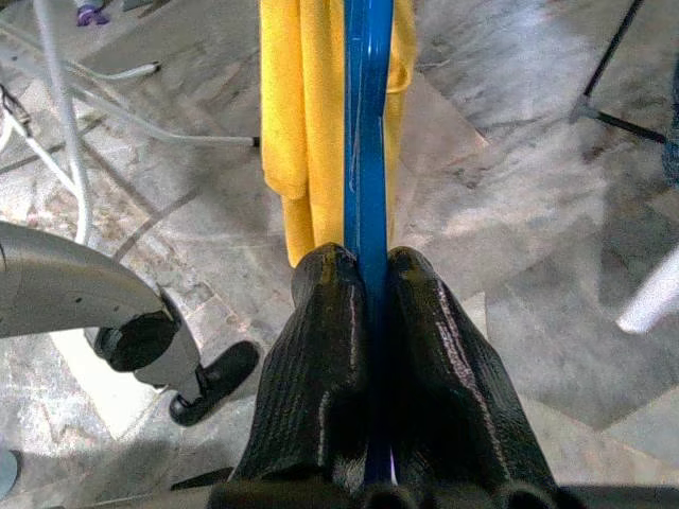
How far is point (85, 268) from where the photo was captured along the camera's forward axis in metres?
0.378

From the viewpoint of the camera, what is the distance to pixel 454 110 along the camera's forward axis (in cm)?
104.0

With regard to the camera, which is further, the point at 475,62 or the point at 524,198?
the point at 475,62

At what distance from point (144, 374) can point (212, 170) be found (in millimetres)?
631

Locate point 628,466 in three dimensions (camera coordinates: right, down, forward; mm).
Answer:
(449, 330, 668)

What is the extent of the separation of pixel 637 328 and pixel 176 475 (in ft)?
2.662

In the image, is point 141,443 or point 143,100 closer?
point 141,443

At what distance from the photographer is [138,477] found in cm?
73.7

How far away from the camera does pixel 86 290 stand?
37.9cm

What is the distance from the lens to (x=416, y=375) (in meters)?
0.063

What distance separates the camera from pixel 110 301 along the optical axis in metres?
0.410

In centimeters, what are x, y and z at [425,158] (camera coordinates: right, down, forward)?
(19.7, -21.6, 98.1)

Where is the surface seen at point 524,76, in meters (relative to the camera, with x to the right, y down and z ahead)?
(0.464, -0.444, 1.072)

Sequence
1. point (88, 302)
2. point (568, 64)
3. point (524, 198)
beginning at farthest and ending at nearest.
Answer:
1. point (568, 64)
2. point (524, 198)
3. point (88, 302)

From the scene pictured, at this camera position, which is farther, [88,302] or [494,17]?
[494,17]

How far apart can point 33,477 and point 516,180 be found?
1.087 m

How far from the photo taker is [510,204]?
0.907 metres

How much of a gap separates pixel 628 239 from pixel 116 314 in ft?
2.967

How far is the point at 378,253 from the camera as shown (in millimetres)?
85

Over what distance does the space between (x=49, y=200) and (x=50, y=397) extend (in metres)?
0.483

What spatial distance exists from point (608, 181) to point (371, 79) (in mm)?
1006

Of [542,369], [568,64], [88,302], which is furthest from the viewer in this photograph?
[568,64]

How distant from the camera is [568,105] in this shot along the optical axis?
101.6 centimetres
